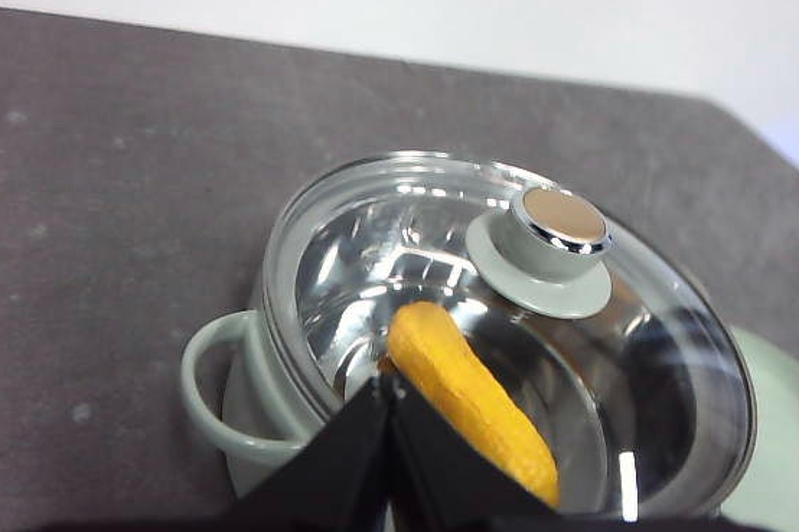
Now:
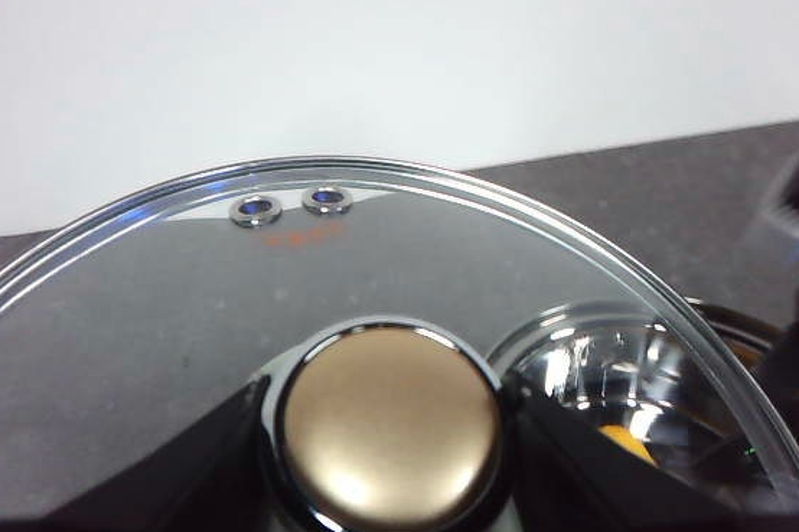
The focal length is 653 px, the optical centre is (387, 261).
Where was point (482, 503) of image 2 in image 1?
moved
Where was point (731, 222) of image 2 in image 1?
[535, 157]
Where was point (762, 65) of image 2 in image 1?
[583, 19]
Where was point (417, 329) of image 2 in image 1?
moved
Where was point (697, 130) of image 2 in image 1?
[513, 69]
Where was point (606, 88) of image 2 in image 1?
out of view
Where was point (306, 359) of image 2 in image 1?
moved
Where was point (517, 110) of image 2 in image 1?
out of view
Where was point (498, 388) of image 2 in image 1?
on the gripper
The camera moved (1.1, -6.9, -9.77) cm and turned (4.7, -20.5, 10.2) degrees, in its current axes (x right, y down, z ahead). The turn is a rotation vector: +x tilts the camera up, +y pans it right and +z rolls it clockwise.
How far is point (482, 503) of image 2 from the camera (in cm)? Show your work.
In image 1: it moved, so can't triangulate
Estimated depth ≈ 9.8 cm
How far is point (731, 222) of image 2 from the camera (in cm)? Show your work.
In image 1: (535, 157)
Lens distortion: small
With the camera's turn undone = (535, 157) rotated by (-4.7, 20.5, -10.2) degrees = (789, 149)
Disparity in y = 149 - 222 = -73 px
Pixels from centre = 149 - 261 = -112 px
Depth = (focal length · move down - pixels from centre · move ahead) / disparity = (653 · (-6.9) - (-112) · (-9.77)) / (-73) = (-4505.7 - 1094.24) / (-73) = -5599.94 / (-73) = 76.7 cm
